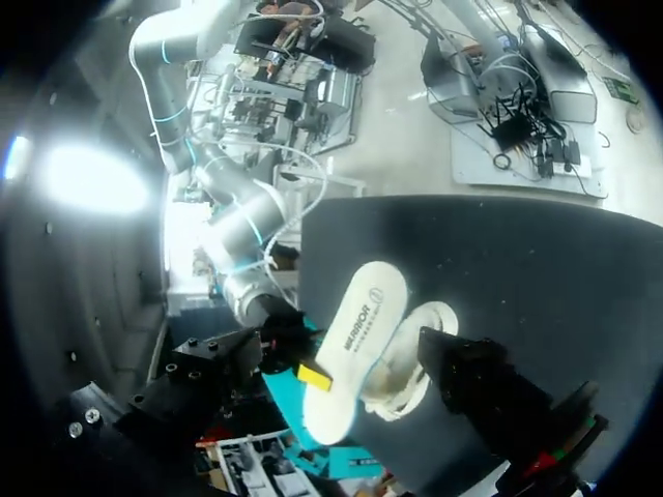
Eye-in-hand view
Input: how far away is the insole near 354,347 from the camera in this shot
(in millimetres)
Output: 194
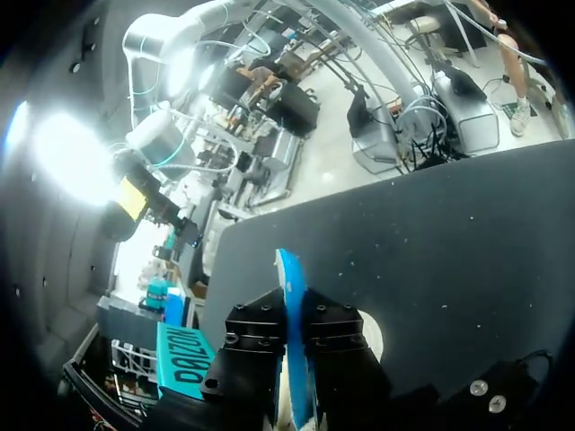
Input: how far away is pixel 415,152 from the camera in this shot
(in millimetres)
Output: 755
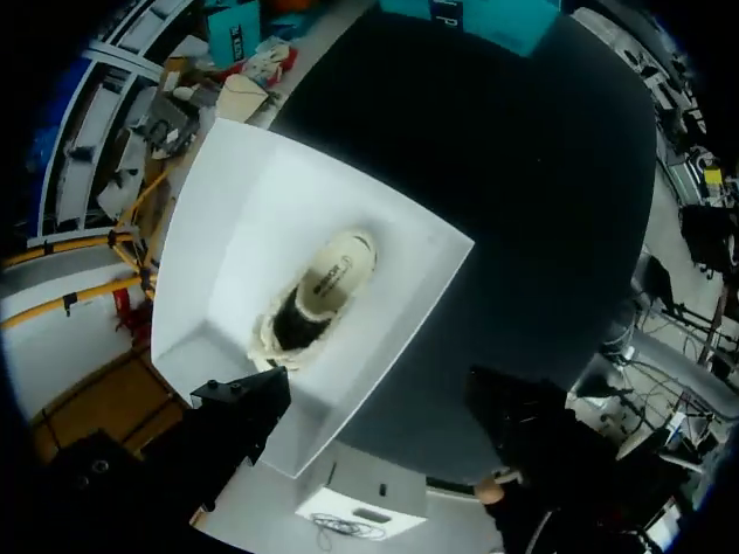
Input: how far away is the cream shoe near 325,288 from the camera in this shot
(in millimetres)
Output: 321
